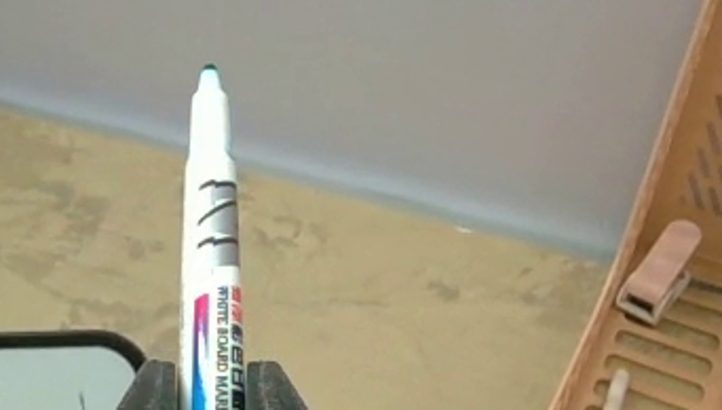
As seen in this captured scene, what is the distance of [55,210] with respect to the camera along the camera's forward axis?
2.236 ft

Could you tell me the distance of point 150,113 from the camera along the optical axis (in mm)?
768

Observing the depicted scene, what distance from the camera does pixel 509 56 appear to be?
2.077 ft

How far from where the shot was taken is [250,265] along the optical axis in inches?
25.42

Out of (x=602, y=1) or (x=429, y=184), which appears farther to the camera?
(x=429, y=184)

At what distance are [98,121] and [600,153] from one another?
40.7cm

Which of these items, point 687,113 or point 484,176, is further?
point 484,176

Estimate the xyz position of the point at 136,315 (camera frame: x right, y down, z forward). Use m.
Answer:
(-0.151, 0.074, 0.599)

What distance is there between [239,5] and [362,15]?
94mm

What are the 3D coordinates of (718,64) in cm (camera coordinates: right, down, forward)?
(20.2, -7.9, 57.1)

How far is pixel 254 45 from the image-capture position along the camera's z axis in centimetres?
69.5

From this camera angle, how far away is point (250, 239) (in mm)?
666

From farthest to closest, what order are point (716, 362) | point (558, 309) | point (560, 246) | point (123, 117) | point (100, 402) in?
point (123, 117), point (560, 246), point (558, 309), point (716, 362), point (100, 402)

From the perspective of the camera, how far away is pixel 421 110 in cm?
67.8

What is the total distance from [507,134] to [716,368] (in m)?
0.203

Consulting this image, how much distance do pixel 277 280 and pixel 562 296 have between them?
19.1 centimetres

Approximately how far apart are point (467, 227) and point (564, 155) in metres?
0.084

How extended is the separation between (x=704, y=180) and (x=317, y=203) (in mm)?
262

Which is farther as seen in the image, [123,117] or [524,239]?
[123,117]

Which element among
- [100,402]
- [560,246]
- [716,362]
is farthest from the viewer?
[560,246]

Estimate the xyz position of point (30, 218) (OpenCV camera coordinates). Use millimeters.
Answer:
(-252, 10, 674)

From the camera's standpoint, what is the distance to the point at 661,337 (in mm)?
602

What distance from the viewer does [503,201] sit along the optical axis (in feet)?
2.288
